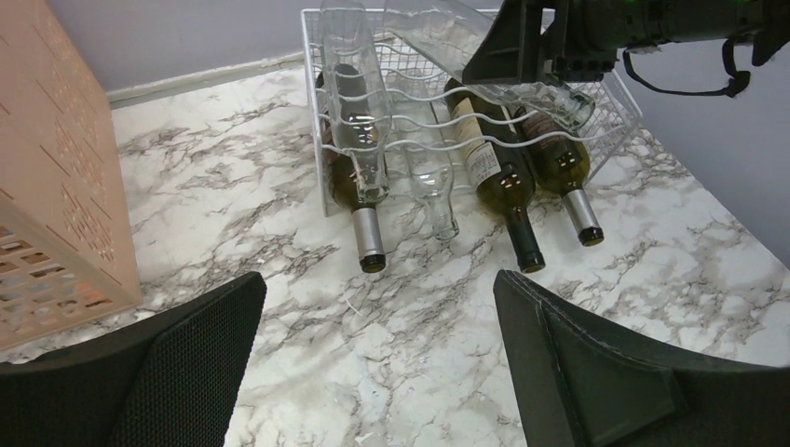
the black cap at [374, 261] offset left or right of the gripper	Left by 1.8 centimetres.
fingers to the wine bottle at [363, 232] forward along the tool axis	20.1 centimetres.
the black cap at [374, 261] depth	43.1 centimetres.
the wine bottle at [363, 232] left or right of hand	Left.
